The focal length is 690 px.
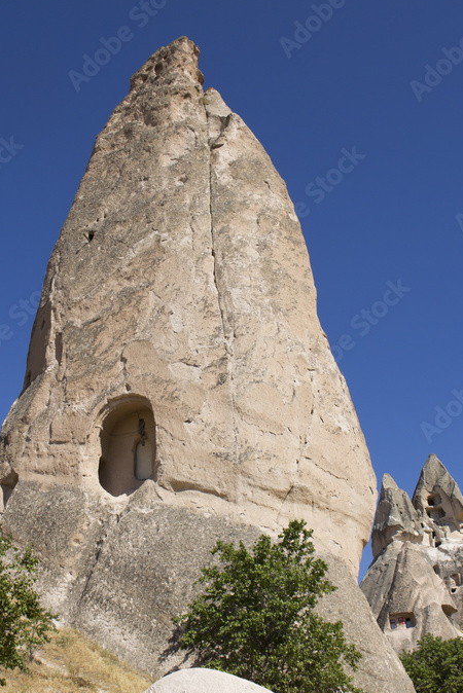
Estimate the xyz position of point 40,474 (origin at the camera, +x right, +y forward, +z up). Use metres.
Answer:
(-4.23, 15.14, -2.84)

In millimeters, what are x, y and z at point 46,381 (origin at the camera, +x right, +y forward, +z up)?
(-4391, 16315, -846)

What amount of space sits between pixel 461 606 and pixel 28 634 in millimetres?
40000

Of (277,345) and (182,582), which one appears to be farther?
(277,345)

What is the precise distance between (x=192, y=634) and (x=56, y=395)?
705 centimetres

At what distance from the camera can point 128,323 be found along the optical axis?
1609cm

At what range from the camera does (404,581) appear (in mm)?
35471

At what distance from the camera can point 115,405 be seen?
1548 centimetres

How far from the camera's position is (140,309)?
637 inches

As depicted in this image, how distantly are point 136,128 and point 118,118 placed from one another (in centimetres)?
119

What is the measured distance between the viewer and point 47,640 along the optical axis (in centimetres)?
781

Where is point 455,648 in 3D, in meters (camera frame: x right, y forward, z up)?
(6.61, 20.01, -8.92)

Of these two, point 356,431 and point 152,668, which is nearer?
point 152,668

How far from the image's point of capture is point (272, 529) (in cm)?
1388

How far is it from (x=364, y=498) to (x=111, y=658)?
6.84 meters

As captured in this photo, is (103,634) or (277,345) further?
(277,345)

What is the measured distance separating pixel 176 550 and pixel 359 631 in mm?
3674

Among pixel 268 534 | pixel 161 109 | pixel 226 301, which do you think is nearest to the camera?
pixel 268 534

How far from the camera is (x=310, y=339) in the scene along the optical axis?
16672mm

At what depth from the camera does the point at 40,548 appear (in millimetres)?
13803

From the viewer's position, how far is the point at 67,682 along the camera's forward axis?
10.0m

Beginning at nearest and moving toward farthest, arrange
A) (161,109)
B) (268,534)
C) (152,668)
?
(152,668)
(268,534)
(161,109)

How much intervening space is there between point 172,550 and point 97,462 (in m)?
3.15
